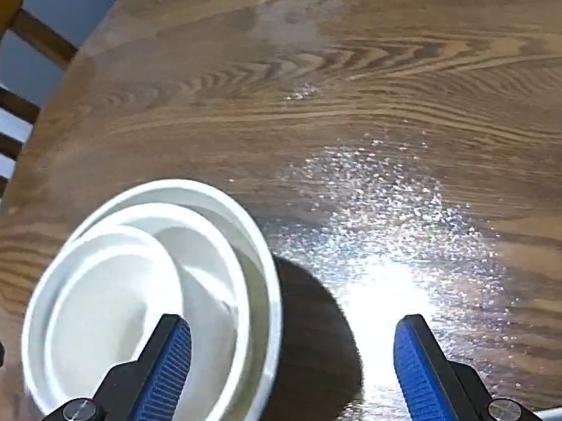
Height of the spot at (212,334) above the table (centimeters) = 5.7
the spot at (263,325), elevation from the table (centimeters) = 5.6
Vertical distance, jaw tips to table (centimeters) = 6.9
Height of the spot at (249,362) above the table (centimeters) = 5.8
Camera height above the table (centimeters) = 18.8
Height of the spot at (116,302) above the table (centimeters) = 5.2
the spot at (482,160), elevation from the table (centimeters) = 0.0
